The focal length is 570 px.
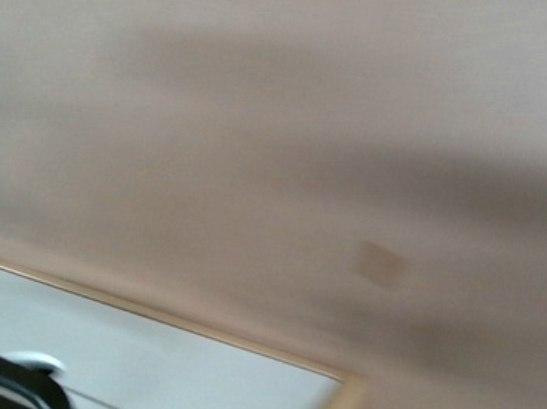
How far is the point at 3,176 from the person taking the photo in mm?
488

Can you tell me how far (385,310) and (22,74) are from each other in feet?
1.064

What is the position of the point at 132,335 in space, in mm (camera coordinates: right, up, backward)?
(-94, -88, -384)

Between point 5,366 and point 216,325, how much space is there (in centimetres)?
15.5

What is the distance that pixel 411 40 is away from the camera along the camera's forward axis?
0.313 m

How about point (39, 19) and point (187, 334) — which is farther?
point (39, 19)

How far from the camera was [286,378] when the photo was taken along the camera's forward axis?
343mm

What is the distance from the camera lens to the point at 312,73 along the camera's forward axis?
344mm

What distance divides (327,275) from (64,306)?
0.646 feet

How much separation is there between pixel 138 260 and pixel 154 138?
93 mm

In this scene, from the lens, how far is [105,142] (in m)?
0.430

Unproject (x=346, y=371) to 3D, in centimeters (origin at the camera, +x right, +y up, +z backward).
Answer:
(4.8, -10.8, -36.2)

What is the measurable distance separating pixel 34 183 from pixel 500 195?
13.95 inches

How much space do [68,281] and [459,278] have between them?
0.312 m

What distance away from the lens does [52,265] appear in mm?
480

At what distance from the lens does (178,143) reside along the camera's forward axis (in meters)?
0.399

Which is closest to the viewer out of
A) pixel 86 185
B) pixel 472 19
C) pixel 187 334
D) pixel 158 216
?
pixel 472 19

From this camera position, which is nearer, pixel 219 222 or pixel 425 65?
pixel 425 65

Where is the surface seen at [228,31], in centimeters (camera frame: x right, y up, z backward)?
(-2.7, 10.6, -36.7)

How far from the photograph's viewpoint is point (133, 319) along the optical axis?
0.409m

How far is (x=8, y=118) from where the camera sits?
473 millimetres

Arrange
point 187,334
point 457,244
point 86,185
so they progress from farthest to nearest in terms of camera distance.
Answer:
point 86,185
point 187,334
point 457,244

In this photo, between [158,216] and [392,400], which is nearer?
[392,400]
